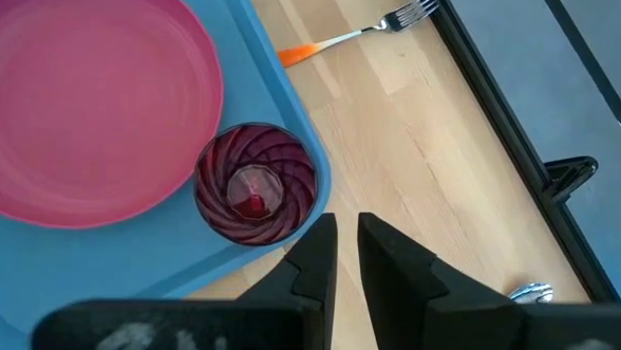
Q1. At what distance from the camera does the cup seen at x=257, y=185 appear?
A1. 35.2 centimetres

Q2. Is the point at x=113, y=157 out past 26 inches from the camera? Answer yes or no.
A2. no

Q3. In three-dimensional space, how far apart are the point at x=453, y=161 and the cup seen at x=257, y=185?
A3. 22.8 centimetres

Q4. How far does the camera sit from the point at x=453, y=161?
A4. 40.0 centimetres

